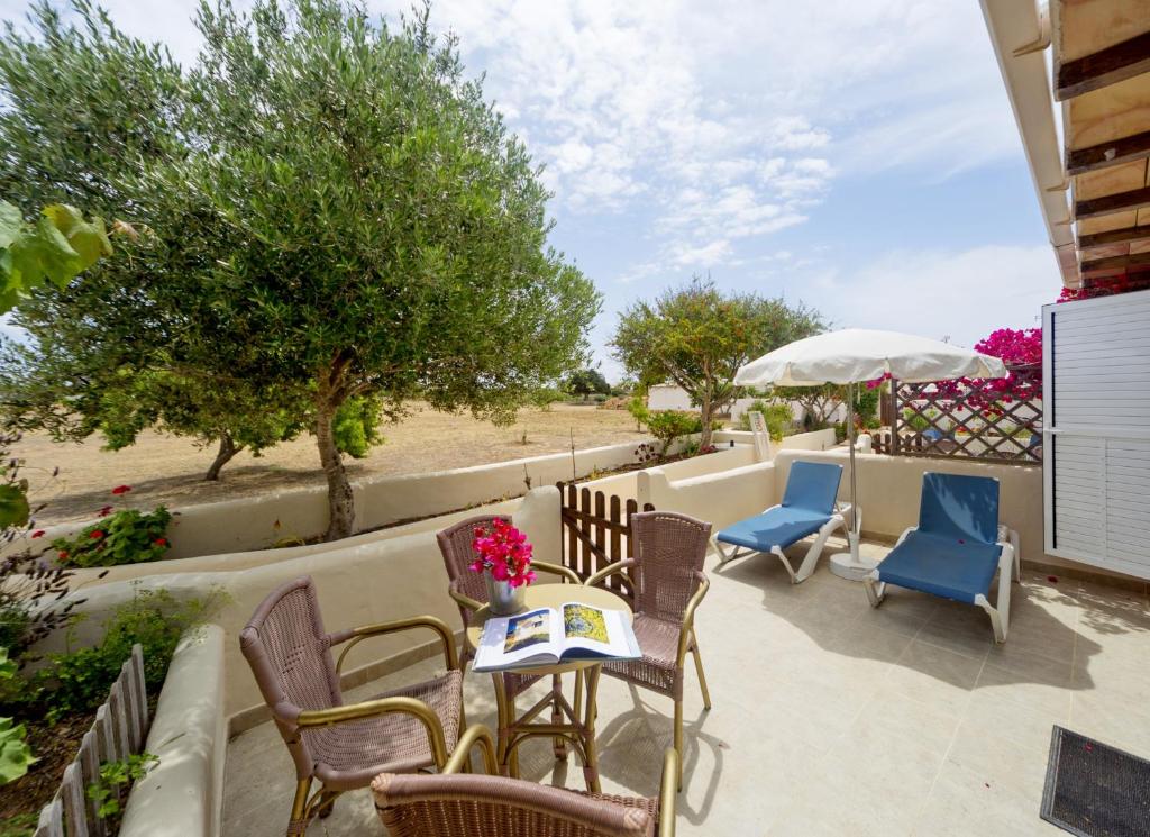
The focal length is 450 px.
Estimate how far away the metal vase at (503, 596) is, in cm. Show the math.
Edges: (491, 574), (492, 613)
Real size ≈ 22.0 cm
Apparent size = √((492 − 491)² + (613 − 574)²) = 39 px
Distance from the camera = focal length × real size ÷ apparent size = 450 × 22.0 ÷ 39 = 253.8 cm
